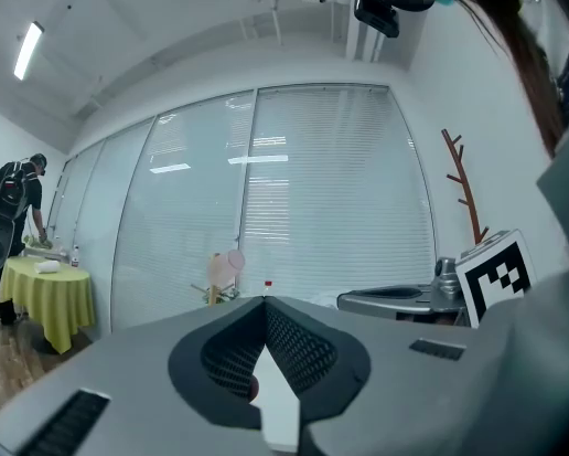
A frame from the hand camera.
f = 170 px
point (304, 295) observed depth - 790 mm.
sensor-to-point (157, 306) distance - 844 mm.
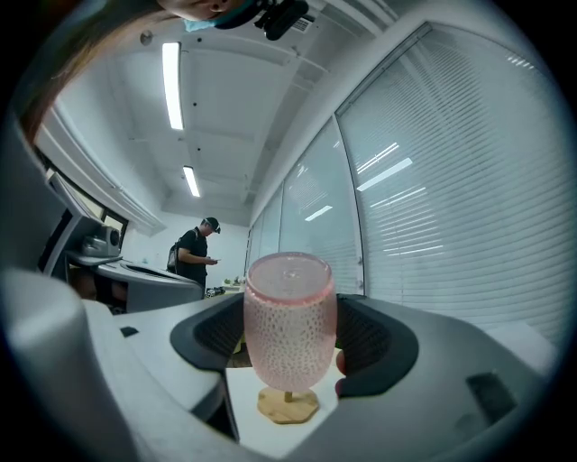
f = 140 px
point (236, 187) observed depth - 3611 mm.
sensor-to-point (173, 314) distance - 48 mm.
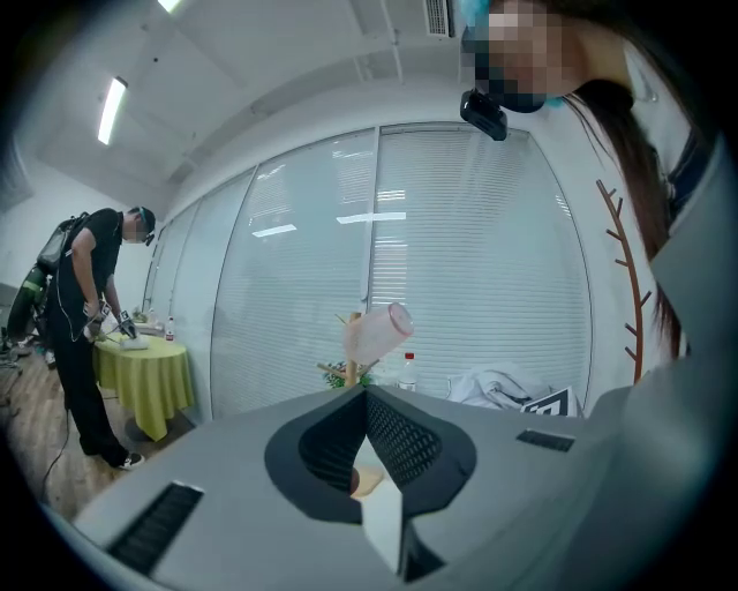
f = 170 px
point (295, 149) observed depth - 1040 mm.
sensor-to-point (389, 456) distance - 74 mm.
